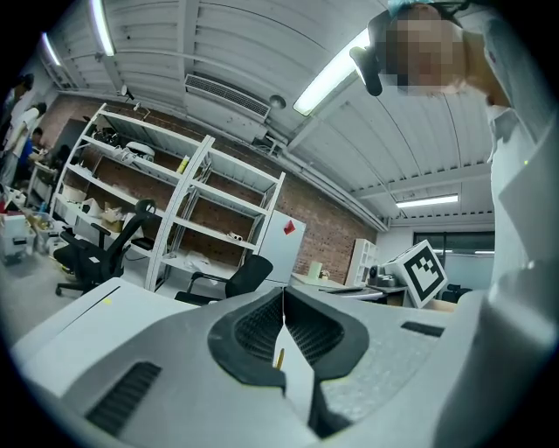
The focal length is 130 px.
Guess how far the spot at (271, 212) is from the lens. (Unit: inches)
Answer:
approximately 60.3 in
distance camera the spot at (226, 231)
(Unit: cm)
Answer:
approximately 192.0 cm
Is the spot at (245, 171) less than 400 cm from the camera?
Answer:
yes
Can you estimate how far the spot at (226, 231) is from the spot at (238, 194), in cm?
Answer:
approximately 60.7 cm
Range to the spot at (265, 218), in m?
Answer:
approximately 1.505 m
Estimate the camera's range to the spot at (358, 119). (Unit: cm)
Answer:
approximately 133.3 cm
